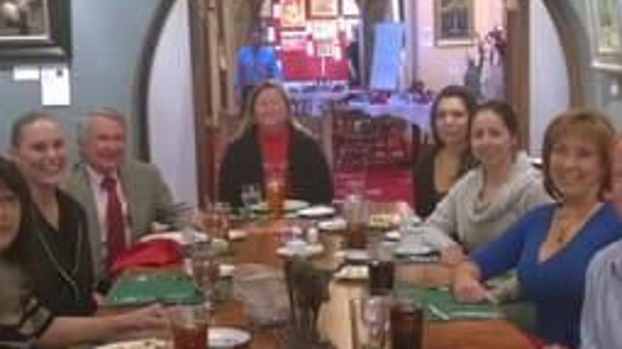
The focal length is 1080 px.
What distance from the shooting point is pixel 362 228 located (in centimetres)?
389

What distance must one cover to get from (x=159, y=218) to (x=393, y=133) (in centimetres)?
848

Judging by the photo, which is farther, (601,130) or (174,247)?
(174,247)

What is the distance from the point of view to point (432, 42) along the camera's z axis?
12635 millimetres

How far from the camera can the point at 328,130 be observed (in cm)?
1307

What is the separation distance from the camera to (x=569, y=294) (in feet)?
10.2

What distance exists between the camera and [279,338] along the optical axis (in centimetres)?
272

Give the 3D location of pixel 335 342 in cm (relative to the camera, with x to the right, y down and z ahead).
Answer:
(6, 41, 263)

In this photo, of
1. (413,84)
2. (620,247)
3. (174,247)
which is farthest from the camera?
(413,84)

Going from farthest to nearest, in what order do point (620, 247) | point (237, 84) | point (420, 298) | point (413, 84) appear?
point (237, 84), point (413, 84), point (420, 298), point (620, 247)

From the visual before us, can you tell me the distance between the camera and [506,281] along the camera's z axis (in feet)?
11.3

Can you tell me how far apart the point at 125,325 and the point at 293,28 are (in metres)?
17.7

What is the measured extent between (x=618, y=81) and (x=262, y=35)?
1453 centimetres

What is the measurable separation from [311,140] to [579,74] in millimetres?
1544

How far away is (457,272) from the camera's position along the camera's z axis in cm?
335

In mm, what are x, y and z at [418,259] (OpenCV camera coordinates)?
(374, 297, 3740)

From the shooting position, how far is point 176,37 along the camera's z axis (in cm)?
814

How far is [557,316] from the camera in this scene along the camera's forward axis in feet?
10.4

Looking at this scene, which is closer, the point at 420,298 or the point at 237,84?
the point at 420,298

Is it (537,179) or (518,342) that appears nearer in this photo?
(518,342)

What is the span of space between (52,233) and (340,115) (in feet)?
31.8

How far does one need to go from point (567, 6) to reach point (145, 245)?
298 centimetres

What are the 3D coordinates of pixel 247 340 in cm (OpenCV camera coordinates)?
(-16, 42, 273)
